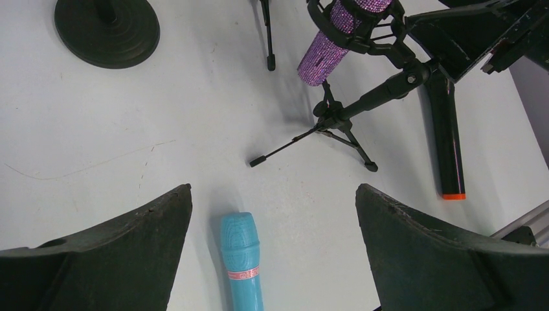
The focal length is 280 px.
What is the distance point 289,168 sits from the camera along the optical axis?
0.39m

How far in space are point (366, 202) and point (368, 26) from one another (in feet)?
0.57

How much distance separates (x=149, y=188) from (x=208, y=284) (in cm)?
13.4

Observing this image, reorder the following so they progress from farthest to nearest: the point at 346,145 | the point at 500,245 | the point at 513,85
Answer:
the point at 513,85 → the point at 346,145 → the point at 500,245

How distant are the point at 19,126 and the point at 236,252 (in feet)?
0.87

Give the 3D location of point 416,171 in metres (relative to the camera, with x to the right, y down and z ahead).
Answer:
(0.236, 0.026, 0.467)

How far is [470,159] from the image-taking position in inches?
20.31

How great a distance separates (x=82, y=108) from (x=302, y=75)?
25.4cm

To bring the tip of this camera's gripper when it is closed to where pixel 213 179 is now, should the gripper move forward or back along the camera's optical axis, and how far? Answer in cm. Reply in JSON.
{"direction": "forward", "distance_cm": 20.2}

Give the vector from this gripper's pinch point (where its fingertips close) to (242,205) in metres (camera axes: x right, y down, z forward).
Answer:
(-0.042, 0.045, 0.209)

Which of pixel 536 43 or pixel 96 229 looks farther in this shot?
pixel 536 43

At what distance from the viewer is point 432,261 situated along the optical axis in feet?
0.25

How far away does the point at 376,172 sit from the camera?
1.437 feet

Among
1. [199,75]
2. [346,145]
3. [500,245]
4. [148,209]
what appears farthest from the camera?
[346,145]

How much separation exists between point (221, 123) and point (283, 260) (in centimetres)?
19.7

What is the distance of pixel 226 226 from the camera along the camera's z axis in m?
0.31

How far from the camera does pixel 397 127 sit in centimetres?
46.9

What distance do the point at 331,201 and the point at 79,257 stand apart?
1.190ft

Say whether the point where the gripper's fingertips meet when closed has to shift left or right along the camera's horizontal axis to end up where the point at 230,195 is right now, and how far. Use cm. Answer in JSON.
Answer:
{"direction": "left", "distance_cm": 5.7}

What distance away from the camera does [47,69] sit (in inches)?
12.14

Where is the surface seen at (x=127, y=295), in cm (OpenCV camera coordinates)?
(-4.6, 4.3, 8.5)

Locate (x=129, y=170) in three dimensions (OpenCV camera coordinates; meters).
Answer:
(-0.170, 0.016, 0.320)

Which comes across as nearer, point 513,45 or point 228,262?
point 513,45

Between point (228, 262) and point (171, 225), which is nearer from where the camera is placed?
point (171, 225)

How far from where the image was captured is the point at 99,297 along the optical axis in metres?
0.07

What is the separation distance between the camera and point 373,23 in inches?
9.34

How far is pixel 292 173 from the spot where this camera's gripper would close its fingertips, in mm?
241
